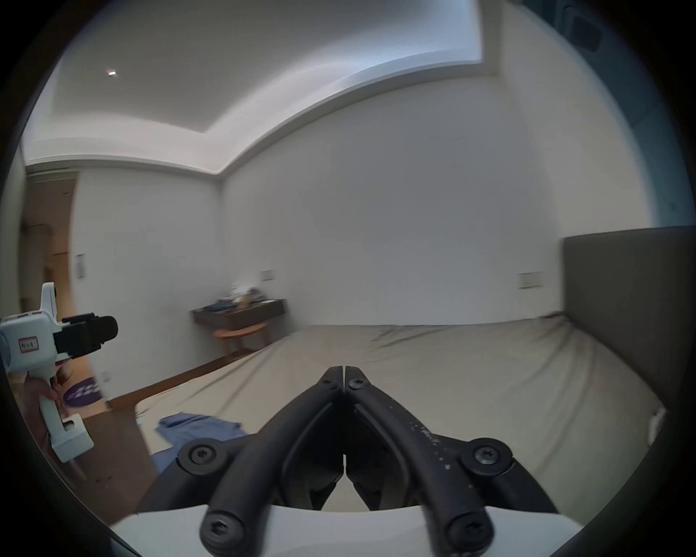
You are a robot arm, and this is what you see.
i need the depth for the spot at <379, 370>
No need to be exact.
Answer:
85 cm.
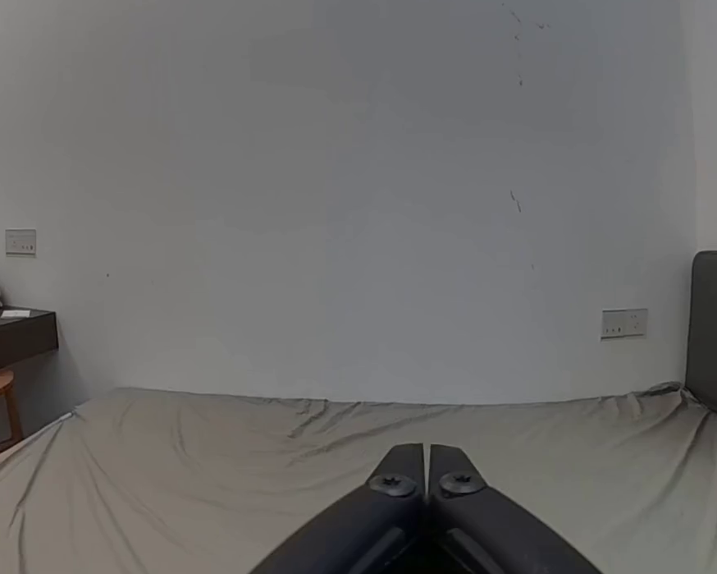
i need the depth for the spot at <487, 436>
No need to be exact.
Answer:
118 cm.
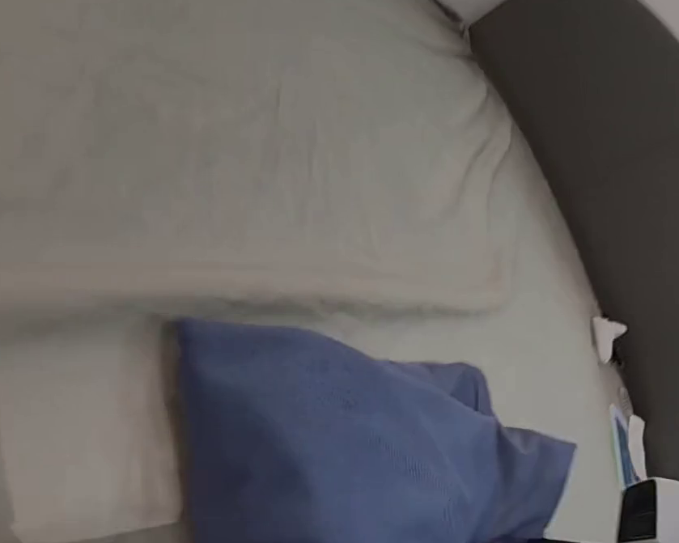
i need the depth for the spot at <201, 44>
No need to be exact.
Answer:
25 cm.
